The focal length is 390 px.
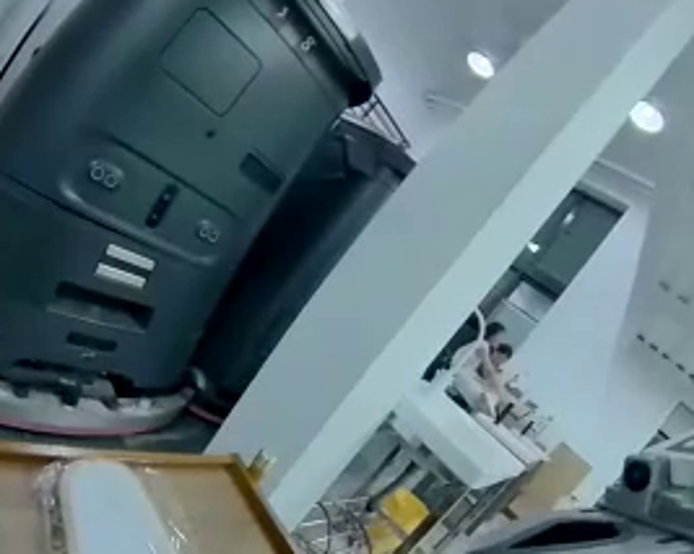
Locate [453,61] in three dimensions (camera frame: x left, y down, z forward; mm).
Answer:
(-1397, -3105, 5362)

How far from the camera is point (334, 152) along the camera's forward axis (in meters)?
1.210

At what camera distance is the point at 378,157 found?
3.816 ft

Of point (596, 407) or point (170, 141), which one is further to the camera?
point (596, 407)

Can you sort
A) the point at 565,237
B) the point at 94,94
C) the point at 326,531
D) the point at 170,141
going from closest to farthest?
1. the point at 94,94
2. the point at 170,141
3. the point at 326,531
4. the point at 565,237

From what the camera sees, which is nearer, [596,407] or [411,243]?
[411,243]

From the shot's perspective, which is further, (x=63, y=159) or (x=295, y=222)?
(x=295, y=222)

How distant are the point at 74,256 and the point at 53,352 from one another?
194 millimetres

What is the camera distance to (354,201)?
116.3 cm

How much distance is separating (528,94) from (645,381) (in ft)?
17.647

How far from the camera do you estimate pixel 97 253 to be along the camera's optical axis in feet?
2.196

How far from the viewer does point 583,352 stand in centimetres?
487.6

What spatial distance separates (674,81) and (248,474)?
8.062 ft

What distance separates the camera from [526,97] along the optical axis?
0.821 m

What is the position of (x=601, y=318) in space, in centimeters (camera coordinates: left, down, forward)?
(-362.6, 43.9, 492.5)

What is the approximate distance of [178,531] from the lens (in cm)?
30.5

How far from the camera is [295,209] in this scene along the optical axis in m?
1.216

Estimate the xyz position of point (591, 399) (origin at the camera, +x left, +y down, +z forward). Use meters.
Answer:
(-3.351, 1.542, 4.541)

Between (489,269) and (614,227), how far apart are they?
241.75 inches

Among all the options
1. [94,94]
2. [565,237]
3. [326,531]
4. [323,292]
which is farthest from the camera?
[565,237]

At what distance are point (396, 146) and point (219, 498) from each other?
1.044 metres

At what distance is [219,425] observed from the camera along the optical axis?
110.6cm

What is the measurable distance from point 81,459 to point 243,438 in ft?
1.970
